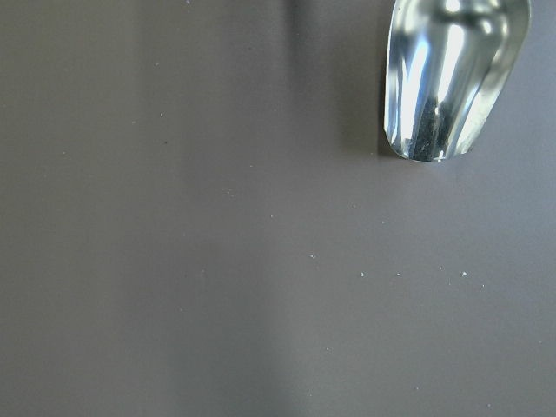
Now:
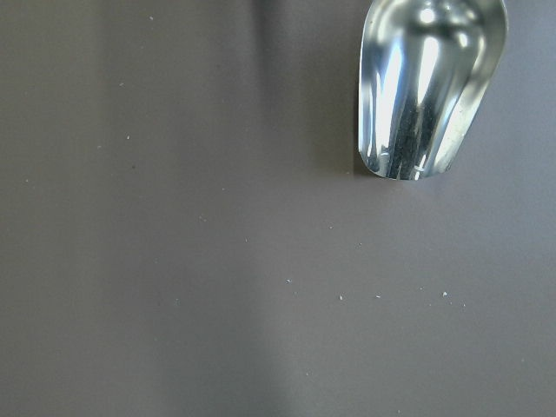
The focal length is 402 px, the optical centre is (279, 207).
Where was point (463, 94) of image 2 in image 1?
[486, 79]
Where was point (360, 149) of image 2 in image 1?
[386, 130]
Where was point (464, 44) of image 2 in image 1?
[488, 32]
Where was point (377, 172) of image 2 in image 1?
[400, 153]
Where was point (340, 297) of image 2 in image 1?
[361, 274]
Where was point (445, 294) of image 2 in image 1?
[464, 273]
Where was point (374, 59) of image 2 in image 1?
[401, 45]
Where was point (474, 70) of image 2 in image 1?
[497, 57]
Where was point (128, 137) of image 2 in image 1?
[161, 114]
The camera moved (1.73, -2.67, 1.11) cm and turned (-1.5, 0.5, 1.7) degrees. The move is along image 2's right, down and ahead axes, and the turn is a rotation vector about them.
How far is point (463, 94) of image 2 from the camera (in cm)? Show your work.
Same point in image 1: (486, 79)
Lens distortion: small
Corrected for the turn = (486, 79) rotated by (1.5, -0.5, -1.7) degrees = (479, 62)
Disparity in y = 62 - 94 = -32 px
Pixels from centre = 62 - 207 = -145 px
Depth = (focal length * move down - pixels from centre * move ahead) / disparity = (402 * (-2.67) - (-145) * 1.11) / (-32) = (-1073.34 - (-160.95)) / (-32) = -912.39 / (-32) = 28.5 cm
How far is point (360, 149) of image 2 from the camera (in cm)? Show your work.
Same point in image 1: (386, 130)
Lens distortion: small
Corrected for the turn = (386, 130) rotated by (1.5, -0.5, -1.7) degrees = (380, 116)
Disparity in y = 116 - 149 = -33 px
Pixels from centre = 116 - 207 = -91 px
Depth = (focal length * move down - pixels from centre * move ahead) / disparity = (402 * (-2.67) - (-91) * 1.11) / (-33) = (-1073.34 - (-101.01)) / (-33) = -972.33 / (-33) = 29.5 cm
